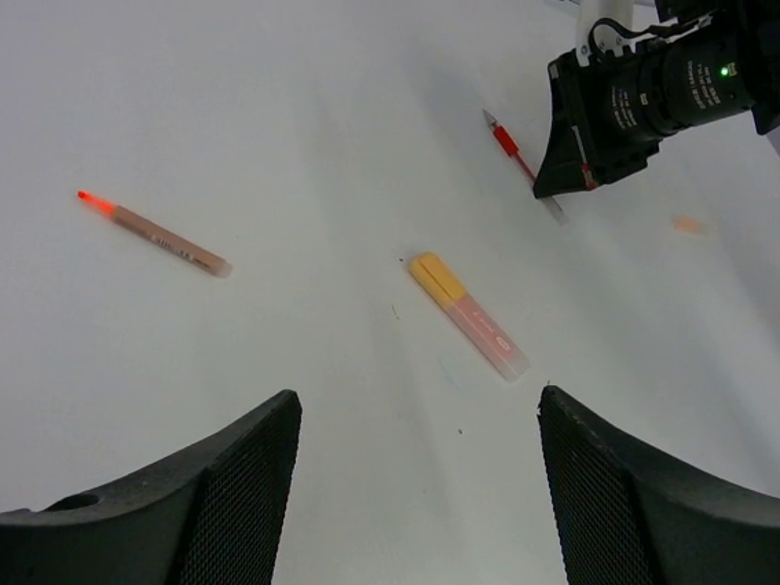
Does moving the red pen at (501, 134) rightward, as the camera sees it, eat into the gap between it and the orange-peach pen at (118, 214)?
no
To grab the orange-peach pen at (118, 214) from the side while staying clear of the red pen at (501, 134), approach from its right or left side, camera's view?
left
